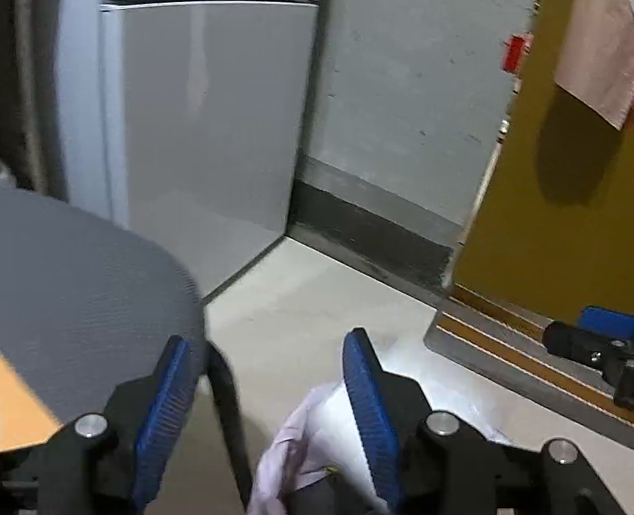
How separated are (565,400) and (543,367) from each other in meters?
0.104

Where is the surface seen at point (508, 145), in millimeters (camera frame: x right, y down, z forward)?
(378, -212, 741)

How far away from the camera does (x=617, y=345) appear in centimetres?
16.2

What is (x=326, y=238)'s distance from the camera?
3.801ft

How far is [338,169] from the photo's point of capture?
105.1 centimetres

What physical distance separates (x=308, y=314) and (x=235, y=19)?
24.46 inches

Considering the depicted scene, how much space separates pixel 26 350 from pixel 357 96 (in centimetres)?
89.9

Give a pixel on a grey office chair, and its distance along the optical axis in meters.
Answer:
[49,289], 0.221 meters

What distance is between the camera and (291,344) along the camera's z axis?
0.849 meters

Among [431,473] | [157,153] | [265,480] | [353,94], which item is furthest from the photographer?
[353,94]

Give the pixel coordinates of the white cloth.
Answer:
(332, 432)

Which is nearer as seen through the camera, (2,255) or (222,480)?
(2,255)

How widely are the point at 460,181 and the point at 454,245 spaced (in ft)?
0.535

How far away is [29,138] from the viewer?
49.9cm

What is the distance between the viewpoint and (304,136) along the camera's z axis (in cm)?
105.3

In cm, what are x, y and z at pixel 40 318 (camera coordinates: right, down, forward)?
(-15.8, 3.7, 20.3)

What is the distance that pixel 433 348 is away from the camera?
90.5cm

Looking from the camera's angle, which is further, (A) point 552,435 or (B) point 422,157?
(B) point 422,157

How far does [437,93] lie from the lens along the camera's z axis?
0.845 meters
